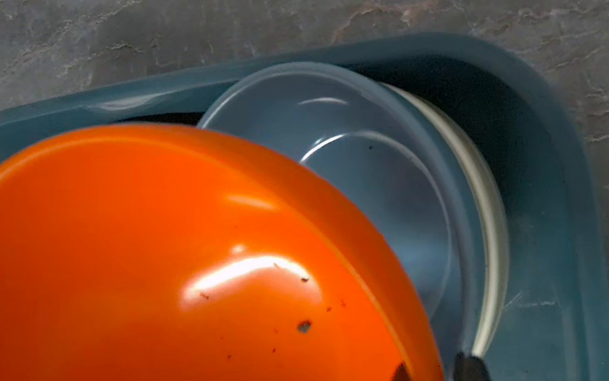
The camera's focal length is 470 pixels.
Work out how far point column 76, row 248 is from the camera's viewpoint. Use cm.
13.4 cm
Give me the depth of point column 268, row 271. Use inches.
5.4 in
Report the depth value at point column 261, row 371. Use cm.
14.1 cm
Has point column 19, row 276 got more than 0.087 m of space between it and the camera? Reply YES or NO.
YES
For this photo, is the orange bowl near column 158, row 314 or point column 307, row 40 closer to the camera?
the orange bowl near column 158, row 314
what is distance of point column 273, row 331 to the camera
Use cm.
14.0 cm
